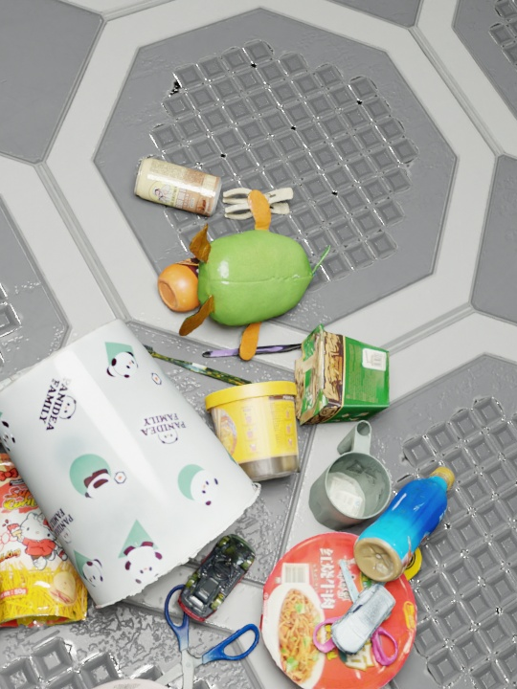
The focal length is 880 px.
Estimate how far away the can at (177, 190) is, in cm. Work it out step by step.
Edge pixels: (136, 174), (220, 198)
True size ≈ 12.3 cm
Size in pixels = √((220 − 136)² + (198 − 174)²) = 87 px
Distance = focal length × true size ÷ size in pixels = 880 × 12.3 ÷ 87 = 124.4 cm
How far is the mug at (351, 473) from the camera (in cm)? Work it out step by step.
Edge pixels: (371, 428), (314, 517)
True size ≈ 13.4 cm
Size in pixels = √((371 − 314)² + (517 − 428)²) = 106 px
Distance = focal length × true size ÷ size in pixels = 880 × 13.4 ÷ 106 = 111.2 cm
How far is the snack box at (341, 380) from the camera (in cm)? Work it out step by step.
Edge pixels: (320, 325), (320, 423)
True size ≈ 13.0 cm
Size in pixels = 423 − 325 = 98 px
Distance = focal length × true size ÷ size in pixels = 880 × 13.0 ÷ 98 = 116.7 cm
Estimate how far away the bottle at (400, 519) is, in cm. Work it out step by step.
Edge pixels: (447, 467), (365, 576)
True size ≈ 17.1 cm
Size in pixels = √((447 − 365)² + (576 − 467)²) = 136 px
Distance = focal length × true size ÷ size in pixels = 880 × 17.1 ÷ 136 = 110.6 cm
